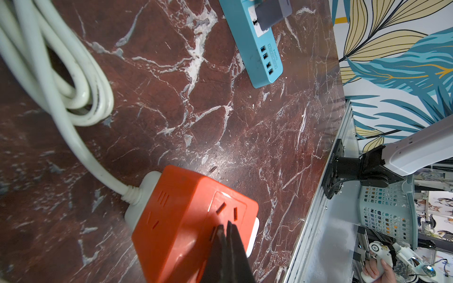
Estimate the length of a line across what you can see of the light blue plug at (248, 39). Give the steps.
True span ≈ 5.6 cm
Endpoints: (236, 44), (271, 31)
Span in pixels = √((271 − 236)² + (44 − 31)²) = 37 px
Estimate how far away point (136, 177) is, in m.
0.147
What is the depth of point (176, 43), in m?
0.171
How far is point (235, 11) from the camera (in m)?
0.204
